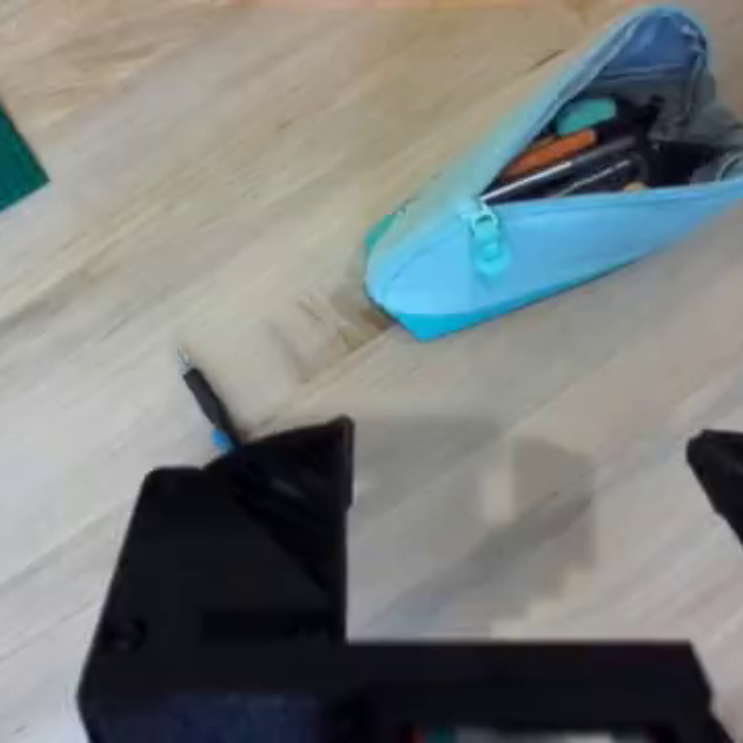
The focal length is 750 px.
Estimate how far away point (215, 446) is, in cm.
45.2
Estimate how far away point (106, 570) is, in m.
0.443
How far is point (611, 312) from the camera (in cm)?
46.7
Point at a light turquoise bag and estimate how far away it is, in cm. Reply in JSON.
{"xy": [471, 259], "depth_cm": 39.7}
